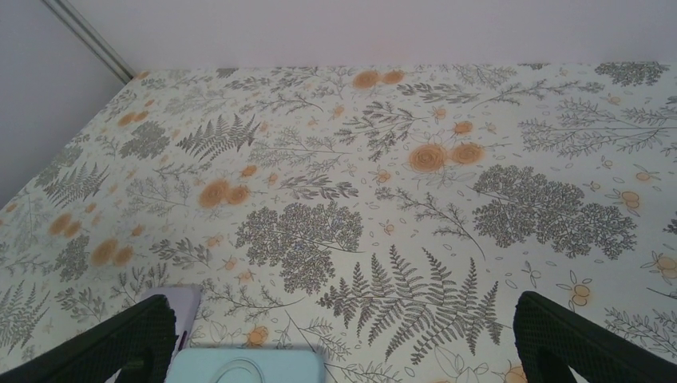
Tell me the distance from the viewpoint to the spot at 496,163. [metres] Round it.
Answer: 0.34 metres
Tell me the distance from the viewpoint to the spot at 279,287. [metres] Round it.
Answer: 0.34 metres
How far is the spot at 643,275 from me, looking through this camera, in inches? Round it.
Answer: 10 inches
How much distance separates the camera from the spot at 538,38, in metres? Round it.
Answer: 0.38 metres
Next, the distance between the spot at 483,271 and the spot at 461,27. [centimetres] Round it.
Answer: 29 centimetres
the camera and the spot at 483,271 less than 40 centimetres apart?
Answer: yes
